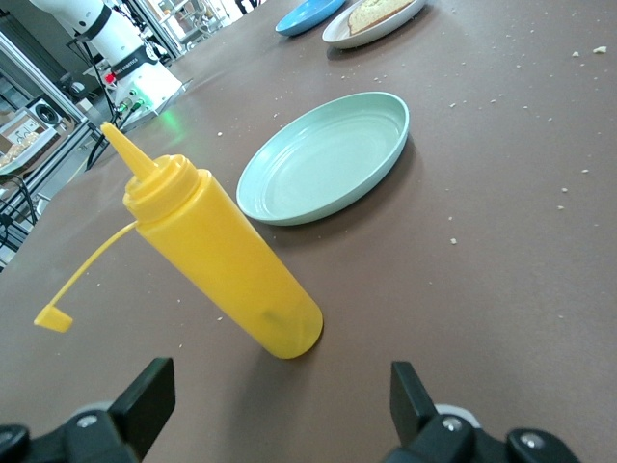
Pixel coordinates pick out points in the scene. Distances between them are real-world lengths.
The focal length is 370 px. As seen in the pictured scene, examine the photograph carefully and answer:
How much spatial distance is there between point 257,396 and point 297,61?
0.659m

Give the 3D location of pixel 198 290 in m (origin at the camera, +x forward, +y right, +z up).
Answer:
(0.369, -0.112, -0.057)

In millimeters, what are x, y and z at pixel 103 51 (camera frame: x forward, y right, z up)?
(985, -553, 484)

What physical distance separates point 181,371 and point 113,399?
75 mm

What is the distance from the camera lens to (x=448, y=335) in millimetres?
216

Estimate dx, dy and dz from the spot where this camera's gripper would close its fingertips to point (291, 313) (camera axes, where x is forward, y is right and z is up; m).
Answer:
(0.068, -0.001, 0.010)

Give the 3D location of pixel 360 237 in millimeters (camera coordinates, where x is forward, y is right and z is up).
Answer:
(307, 40, -4)

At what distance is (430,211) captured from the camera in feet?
0.948

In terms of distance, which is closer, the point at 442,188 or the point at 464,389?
the point at 464,389

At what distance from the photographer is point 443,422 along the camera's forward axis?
4.13 inches

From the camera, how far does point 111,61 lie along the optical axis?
100.0 centimetres

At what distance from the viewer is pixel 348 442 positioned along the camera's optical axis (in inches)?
7.95

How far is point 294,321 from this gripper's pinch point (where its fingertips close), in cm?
7.2

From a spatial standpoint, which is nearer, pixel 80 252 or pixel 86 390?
pixel 86 390

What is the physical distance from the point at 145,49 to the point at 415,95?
901mm

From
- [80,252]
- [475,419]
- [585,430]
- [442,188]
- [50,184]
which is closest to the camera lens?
[585,430]

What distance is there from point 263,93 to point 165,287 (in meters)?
0.442

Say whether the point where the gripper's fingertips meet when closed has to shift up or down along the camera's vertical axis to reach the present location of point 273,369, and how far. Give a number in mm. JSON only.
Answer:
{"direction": "down", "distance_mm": 35}

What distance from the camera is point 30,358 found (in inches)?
17.53

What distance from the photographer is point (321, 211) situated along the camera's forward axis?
319mm

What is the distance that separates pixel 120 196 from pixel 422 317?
64.0cm

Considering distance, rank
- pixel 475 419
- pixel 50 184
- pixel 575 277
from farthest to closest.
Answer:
pixel 50 184, pixel 575 277, pixel 475 419

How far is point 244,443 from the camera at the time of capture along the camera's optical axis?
0.232 meters

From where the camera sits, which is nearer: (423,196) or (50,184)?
(423,196)

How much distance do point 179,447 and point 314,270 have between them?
15.8 cm

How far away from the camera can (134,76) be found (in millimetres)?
1015

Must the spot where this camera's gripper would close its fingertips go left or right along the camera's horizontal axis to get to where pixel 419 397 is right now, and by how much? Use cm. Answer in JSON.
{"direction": "right", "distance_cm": 4.6}
